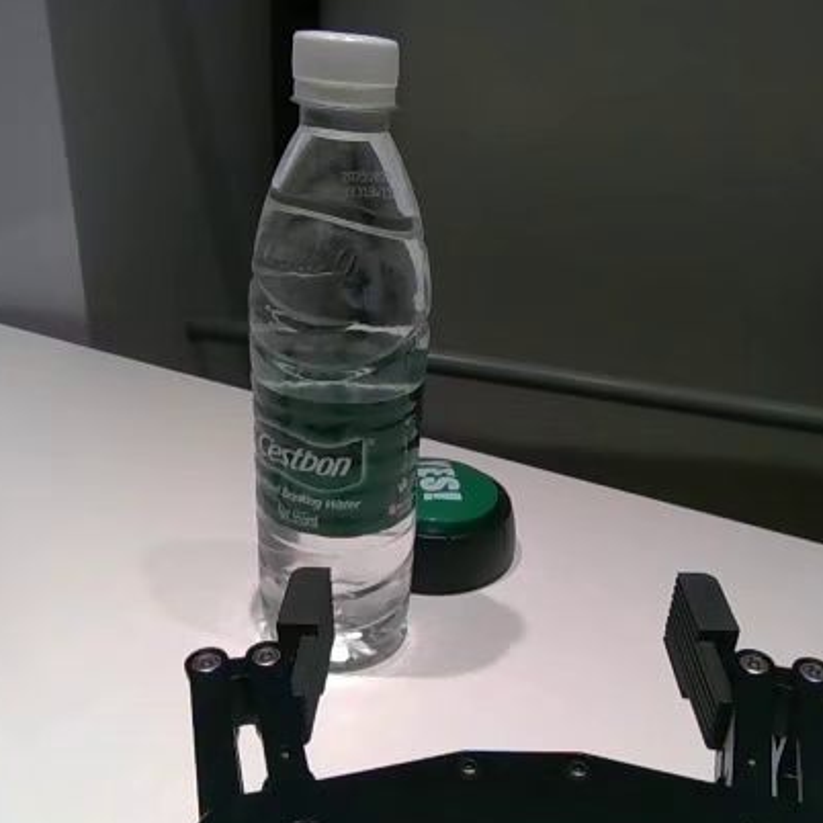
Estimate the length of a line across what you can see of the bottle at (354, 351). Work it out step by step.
Physical size ≈ 5.7 cm
Edges: (250, 351), (426, 351)
Size in pixels = 426 − 250 = 176 px
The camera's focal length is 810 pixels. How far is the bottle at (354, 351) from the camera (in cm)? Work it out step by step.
Depth = focal length × physical size ÷ size in pixels = 810 × 5.7 ÷ 176 = 26.2 cm
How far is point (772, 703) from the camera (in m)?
0.14
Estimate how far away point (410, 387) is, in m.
0.27
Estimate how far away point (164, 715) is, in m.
0.29
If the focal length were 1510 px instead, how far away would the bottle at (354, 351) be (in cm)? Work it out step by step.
Depth = focal length × physical size ÷ size in pixels = 1510 × 5.7 ÷ 176 = 48.9 cm
